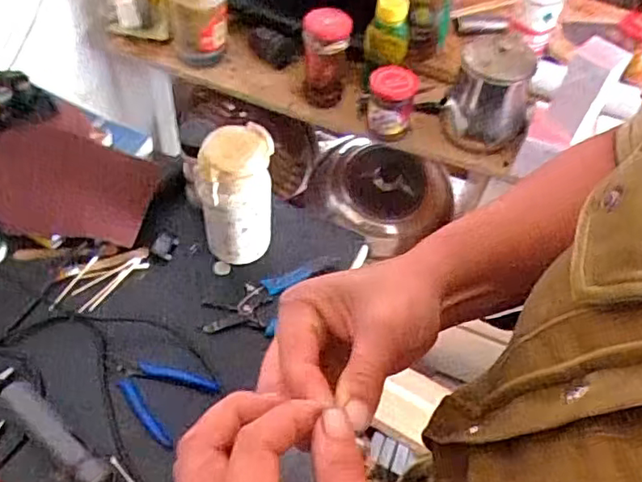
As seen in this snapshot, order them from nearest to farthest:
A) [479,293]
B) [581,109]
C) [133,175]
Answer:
[479,293] → [133,175] → [581,109]

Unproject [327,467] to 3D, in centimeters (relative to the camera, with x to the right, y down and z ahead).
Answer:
(0.3, 8.8, 22.7)

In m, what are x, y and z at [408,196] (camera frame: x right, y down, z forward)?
(0.200, -0.100, 1.332)

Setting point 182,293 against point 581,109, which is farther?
point 581,109

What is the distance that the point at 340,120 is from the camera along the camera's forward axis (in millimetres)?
1042

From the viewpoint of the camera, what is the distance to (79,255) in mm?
749

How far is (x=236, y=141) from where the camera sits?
2.132 feet

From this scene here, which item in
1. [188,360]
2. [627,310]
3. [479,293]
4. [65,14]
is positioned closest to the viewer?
[627,310]

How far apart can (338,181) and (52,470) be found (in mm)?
939

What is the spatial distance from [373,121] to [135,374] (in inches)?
20.81

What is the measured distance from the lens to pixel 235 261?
0.754m

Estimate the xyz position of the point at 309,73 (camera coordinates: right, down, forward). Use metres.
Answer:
(-0.019, -0.271, 0.945)

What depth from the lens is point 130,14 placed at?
3.516ft

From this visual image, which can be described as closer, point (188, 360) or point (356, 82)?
point (188, 360)

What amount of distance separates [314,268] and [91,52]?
72.2 centimetres

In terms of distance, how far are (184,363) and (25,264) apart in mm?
266

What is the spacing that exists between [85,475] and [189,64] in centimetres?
71.6

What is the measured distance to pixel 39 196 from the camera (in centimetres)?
79.9

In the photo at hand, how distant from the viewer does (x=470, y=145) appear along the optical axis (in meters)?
0.966

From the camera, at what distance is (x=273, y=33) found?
1.096 meters

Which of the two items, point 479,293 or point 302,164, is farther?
point 302,164

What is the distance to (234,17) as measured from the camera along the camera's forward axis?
1.085 m

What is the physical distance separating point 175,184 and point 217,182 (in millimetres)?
198
